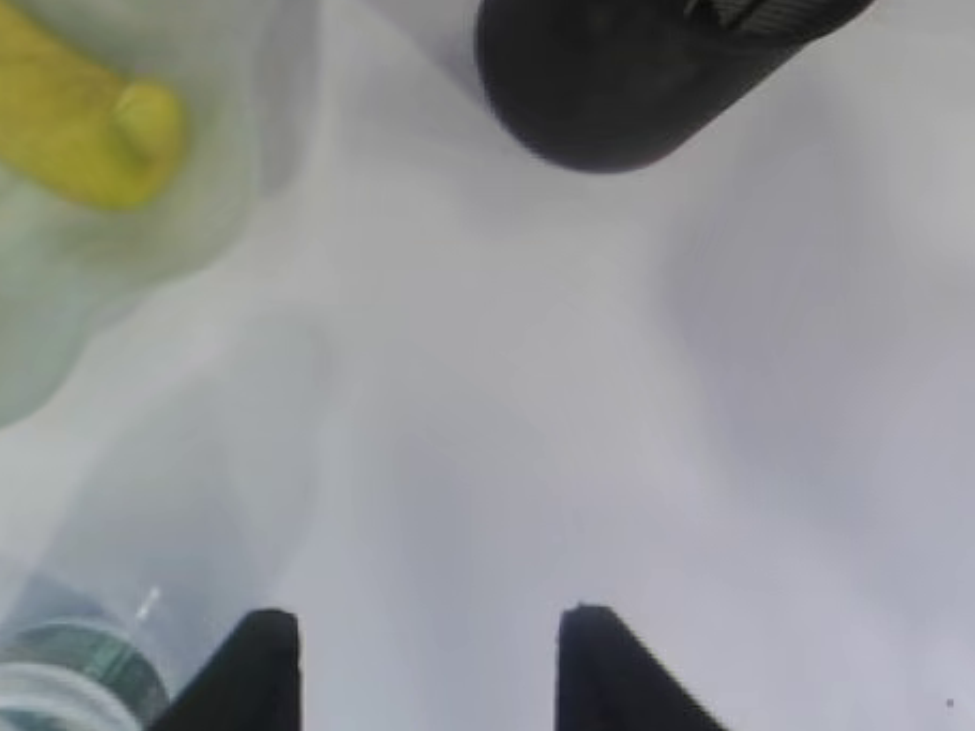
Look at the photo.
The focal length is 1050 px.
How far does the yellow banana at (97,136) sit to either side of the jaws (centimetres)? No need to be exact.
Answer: For the yellow banana: 8 cm left.
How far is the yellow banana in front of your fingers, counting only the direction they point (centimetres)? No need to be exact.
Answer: The yellow banana: 15 cm.
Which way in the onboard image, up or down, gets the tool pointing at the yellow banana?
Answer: Shift up, then it points at the yellow banana.
